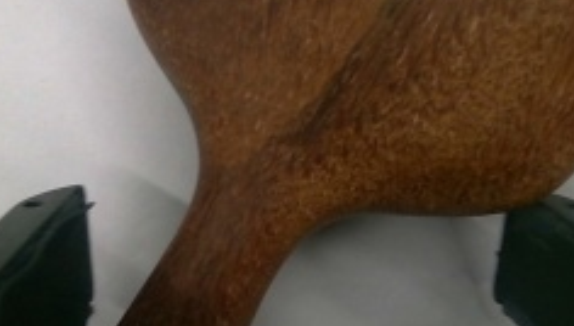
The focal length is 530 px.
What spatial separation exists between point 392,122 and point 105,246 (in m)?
0.068

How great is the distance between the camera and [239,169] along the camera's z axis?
69 millimetres

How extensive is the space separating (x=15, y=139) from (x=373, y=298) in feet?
0.268

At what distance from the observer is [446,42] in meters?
0.066

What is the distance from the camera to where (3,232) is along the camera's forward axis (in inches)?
2.77

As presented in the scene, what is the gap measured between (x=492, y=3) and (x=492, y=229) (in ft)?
0.191

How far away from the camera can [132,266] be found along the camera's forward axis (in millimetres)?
106

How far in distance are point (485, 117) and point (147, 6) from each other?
0.047m

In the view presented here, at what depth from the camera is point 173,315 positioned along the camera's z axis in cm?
6.9

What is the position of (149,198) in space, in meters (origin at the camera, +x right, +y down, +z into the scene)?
(-0.029, 0.007, 0.108)

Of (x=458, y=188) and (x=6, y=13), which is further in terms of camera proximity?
(x=6, y=13)

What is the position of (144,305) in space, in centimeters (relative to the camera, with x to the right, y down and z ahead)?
(-1.9, 1.9, 7.0)

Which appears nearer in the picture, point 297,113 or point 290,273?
point 297,113

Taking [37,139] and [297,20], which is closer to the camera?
[297,20]

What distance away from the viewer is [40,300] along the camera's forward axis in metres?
0.067

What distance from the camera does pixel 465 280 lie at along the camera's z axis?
109 millimetres

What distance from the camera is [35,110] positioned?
0.359 ft

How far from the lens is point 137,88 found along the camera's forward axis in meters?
0.111

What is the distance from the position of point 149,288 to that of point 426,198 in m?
0.040

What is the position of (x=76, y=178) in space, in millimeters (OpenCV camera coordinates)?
(-44, 3, 108)

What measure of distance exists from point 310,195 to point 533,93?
0.100 ft
